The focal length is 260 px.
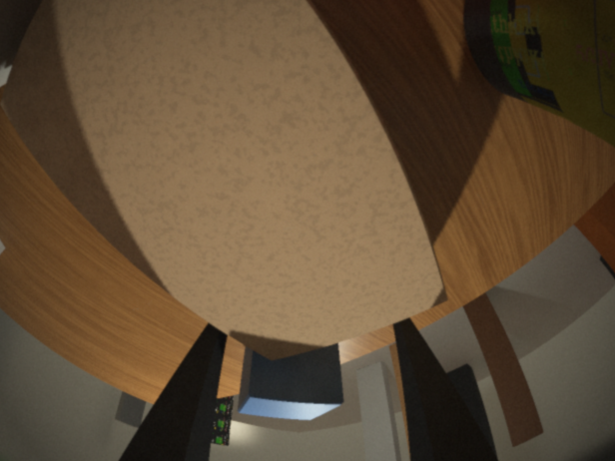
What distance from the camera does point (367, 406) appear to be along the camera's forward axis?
1.627 metres

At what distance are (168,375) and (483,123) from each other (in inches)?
13.38

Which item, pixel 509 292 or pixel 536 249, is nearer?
pixel 536 249

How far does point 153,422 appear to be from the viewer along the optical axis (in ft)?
0.224

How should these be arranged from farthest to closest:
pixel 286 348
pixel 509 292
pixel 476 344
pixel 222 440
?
pixel 476 344
pixel 509 292
pixel 222 440
pixel 286 348

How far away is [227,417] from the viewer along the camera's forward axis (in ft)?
3.869

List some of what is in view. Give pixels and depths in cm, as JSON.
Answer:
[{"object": "block", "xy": [292, 384], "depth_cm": 11.2}, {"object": "box", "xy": [228, 160], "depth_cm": 5.2}]

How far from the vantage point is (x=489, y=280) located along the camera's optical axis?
0.130m

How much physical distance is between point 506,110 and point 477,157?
0.024m

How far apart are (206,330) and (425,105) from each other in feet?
0.445

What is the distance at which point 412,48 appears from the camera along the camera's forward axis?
0.061m

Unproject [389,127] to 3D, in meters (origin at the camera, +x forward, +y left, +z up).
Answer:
(0.078, -0.028, 0.035)

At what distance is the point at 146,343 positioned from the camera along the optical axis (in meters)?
0.177

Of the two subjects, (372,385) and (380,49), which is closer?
(380,49)

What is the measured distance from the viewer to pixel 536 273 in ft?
4.194

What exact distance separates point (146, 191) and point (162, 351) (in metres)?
0.195

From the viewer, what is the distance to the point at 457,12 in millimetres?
51

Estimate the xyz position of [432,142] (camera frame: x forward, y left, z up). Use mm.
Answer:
(80, -45, 32)
